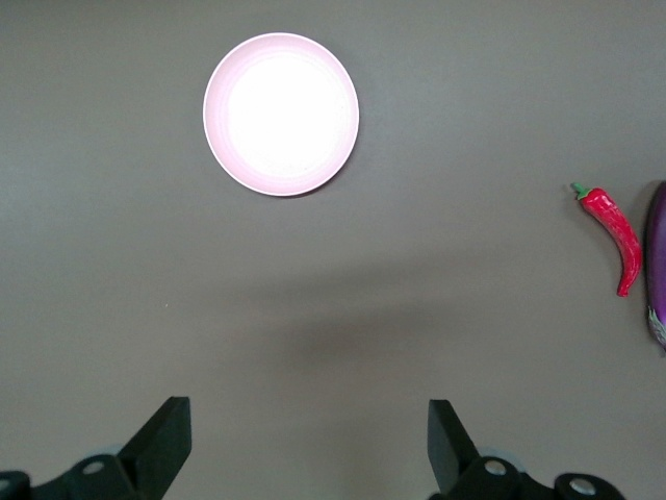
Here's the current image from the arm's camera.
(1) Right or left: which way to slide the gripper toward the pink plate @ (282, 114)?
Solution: left
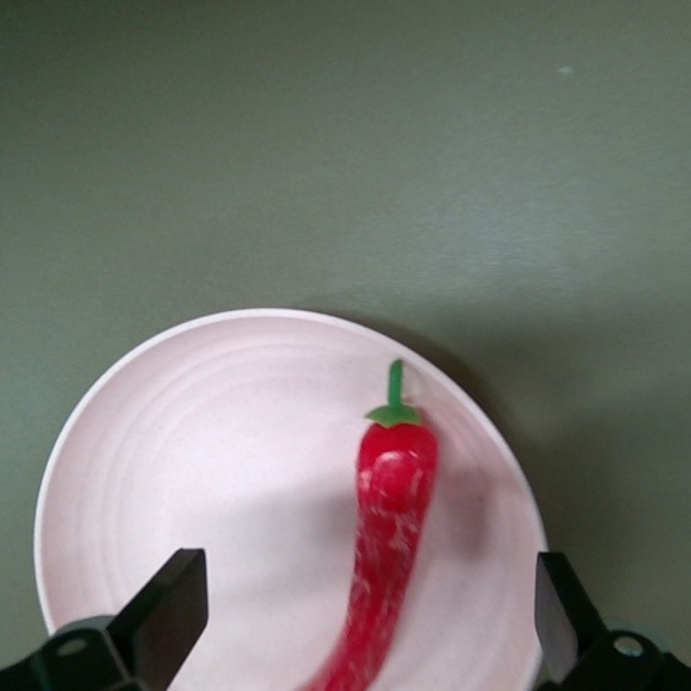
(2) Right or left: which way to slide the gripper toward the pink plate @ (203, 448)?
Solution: left
